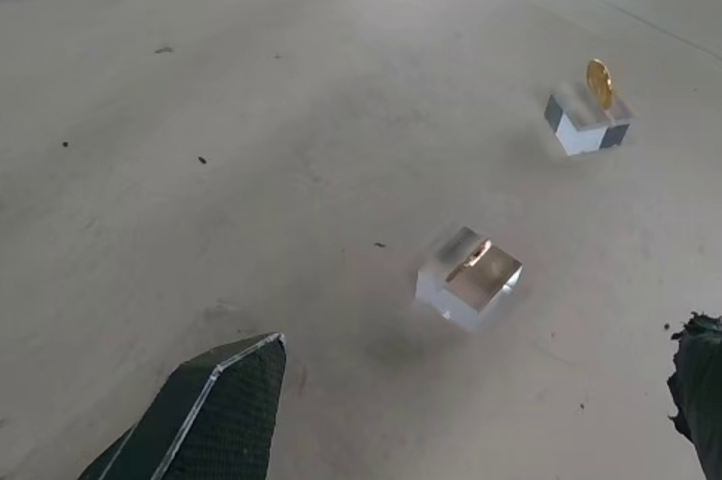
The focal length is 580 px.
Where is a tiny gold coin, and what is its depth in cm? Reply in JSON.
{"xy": [599, 79], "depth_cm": 25.6}
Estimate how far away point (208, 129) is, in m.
0.248
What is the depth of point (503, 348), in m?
0.205
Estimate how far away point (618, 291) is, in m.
0.224
